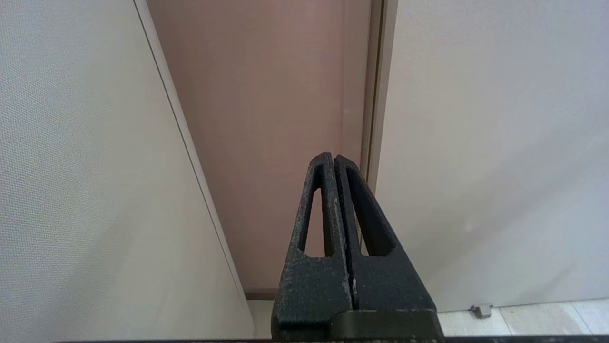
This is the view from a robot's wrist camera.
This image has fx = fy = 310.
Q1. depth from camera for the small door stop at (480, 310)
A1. 795 mm

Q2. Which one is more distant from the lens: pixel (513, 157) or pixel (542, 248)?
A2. pixel (542, 248)

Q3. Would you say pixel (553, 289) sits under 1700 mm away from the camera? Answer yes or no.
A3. yes

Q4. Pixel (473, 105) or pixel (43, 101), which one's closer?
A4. pixel (43, 101)

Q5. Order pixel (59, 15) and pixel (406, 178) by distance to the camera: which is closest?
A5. pixel (59, 15)

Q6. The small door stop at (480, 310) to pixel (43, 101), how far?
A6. 947 mm

